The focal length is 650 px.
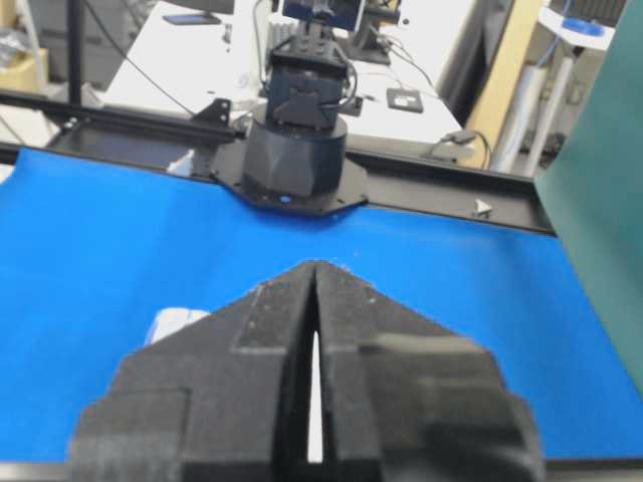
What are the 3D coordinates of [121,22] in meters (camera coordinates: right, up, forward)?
(-0.749, 0.871, 2.492)

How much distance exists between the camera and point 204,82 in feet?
3.87

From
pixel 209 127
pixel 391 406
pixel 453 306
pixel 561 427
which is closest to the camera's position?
pixel 391 406

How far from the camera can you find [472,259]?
78.0cm

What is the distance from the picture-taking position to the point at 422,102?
4.373ft

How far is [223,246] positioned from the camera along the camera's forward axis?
705mm

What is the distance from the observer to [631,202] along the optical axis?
0.59m

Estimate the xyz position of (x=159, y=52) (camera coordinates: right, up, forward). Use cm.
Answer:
(-31.3, 39.2, 129.3)

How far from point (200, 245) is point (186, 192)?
0.406 ft

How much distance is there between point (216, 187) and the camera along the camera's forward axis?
2.698 ft

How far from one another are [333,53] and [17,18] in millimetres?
2464

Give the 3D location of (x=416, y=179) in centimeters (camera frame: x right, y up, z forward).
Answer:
(14.8, 10.6, 97.3)

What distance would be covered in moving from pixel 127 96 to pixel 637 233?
792mm

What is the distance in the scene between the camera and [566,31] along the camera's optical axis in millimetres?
2312

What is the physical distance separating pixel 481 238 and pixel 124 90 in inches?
24.78

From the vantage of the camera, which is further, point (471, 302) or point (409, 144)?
point (409, 144)

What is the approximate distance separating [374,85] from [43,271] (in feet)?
3.05

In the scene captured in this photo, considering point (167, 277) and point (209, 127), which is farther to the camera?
point (209, 127)

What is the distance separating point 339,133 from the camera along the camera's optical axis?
2.494 feet

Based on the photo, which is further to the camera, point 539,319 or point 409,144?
point 409,144

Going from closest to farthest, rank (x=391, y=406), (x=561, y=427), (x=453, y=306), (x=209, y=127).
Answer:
(x=391, y=406)
(x=561, y=427)
(x=453, y=306)
(x=209, y=127)

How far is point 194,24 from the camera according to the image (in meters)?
1.54

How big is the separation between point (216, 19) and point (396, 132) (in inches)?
27.55
